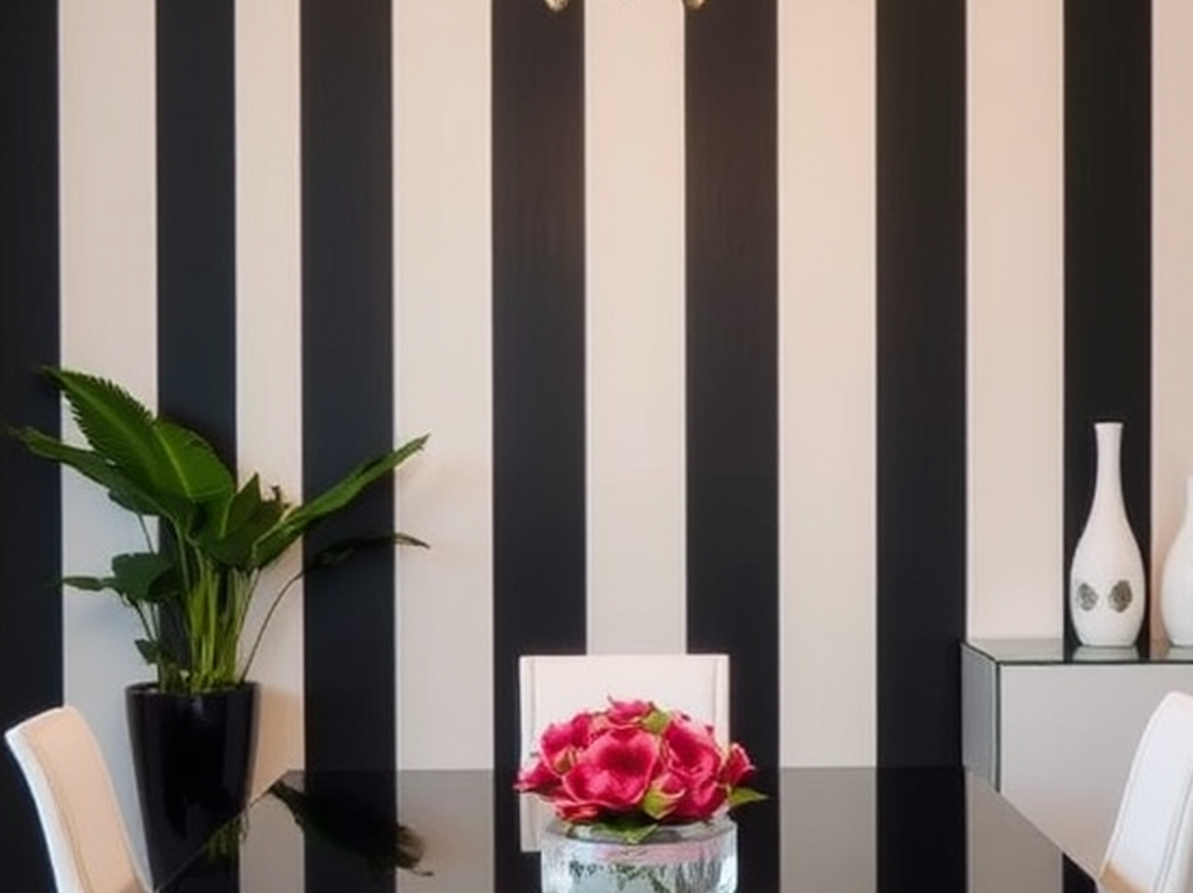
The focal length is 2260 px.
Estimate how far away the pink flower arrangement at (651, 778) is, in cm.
233.4
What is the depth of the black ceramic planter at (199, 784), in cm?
451.6
